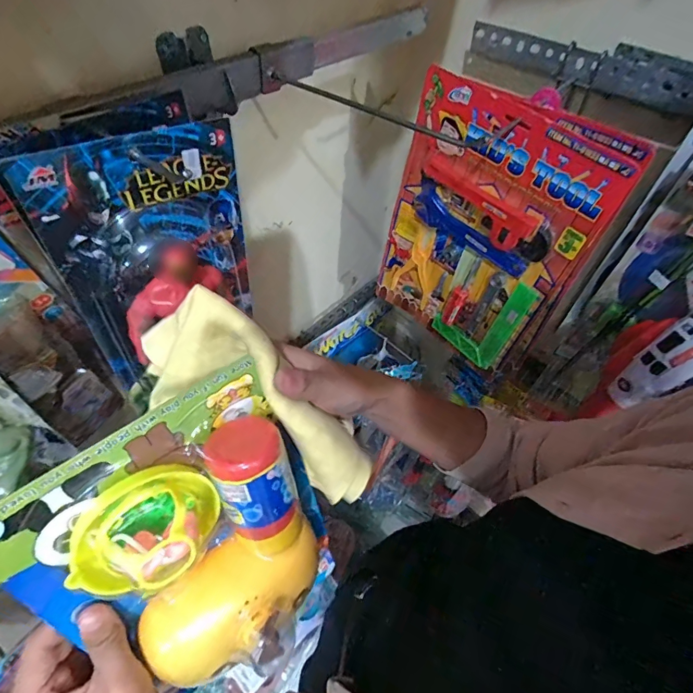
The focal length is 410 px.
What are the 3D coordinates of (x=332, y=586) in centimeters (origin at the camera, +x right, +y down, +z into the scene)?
(-3.5, 60.0, 103.1)

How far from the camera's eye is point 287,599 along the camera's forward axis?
293mm

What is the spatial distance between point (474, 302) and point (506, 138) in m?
0.226

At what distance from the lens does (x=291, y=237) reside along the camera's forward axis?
0.669 meters

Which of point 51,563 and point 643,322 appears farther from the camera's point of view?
point 643,322

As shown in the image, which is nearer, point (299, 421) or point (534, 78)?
point (299, 421)

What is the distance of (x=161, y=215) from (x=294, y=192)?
1.122 ft

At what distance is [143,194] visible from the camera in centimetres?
29.7

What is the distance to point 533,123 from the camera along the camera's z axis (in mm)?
417

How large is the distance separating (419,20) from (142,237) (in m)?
0.470

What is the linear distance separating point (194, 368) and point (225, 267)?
0.164 metres

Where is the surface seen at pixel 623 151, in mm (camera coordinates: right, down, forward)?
(260, -183, 387)

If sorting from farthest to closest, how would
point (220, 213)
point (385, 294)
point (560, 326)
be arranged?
1. point (385, 294)
2. point (560, 326)
3. point (220, 213)

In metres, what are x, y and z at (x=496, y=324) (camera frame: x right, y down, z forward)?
(0.210, -0.030, 0.577)

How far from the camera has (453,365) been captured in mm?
804

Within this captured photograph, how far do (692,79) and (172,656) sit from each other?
0.667m

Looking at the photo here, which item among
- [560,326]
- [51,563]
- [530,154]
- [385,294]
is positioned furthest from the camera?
[385,294]

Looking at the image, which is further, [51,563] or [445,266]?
[445,266]

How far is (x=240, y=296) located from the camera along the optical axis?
0.416 metres

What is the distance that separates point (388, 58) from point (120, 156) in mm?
473

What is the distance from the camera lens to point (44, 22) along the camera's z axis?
0.320 meters

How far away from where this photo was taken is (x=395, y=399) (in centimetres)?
35.2

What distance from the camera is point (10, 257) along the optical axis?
1.017 feet
